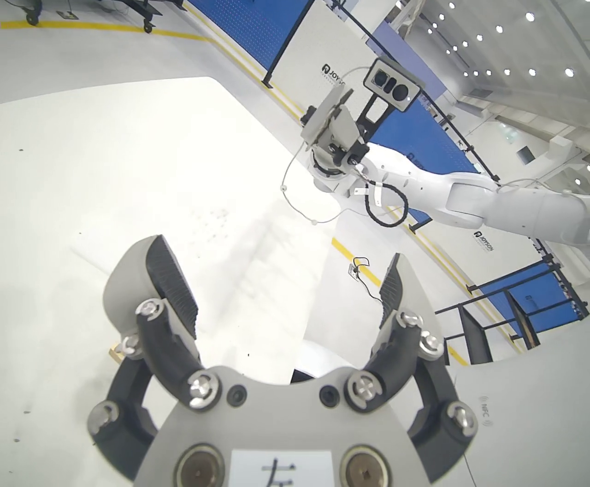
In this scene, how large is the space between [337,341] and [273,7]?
340.3cm

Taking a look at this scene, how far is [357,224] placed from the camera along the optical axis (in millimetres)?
2333

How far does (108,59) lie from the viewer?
1.434 meters

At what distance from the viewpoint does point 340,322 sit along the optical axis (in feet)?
4.876

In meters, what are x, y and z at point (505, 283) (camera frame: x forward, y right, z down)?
(3.062, 3.245, 0.595)

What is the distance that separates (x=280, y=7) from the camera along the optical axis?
2.266 meters

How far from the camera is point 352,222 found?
7.518 feet

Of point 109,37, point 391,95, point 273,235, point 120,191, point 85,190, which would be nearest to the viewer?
point 391,95

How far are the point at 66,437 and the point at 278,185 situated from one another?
1.849ft

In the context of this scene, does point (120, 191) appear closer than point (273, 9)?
Yes

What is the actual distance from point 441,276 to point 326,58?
323.5 cm

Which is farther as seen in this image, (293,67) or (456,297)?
(456,297)

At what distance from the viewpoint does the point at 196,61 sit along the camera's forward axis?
2.101 m

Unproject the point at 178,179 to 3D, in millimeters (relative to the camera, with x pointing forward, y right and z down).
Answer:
(397, -198, -117)

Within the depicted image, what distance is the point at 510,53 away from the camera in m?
3.610

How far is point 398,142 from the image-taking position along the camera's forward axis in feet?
8.953

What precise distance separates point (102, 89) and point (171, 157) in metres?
0.184

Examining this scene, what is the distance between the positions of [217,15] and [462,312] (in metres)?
4.115

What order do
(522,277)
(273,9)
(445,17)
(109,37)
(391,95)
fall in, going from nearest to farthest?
(391,95) → (109,37) → (273,9) → (522,277) → (445,17)

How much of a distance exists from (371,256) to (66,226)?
2234mm

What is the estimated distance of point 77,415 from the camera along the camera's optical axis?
0.190 metres

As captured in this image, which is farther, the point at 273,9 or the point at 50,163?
the point at 273,9

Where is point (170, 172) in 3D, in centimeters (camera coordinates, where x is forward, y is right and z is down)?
(39.4, -21.1, -12.9)
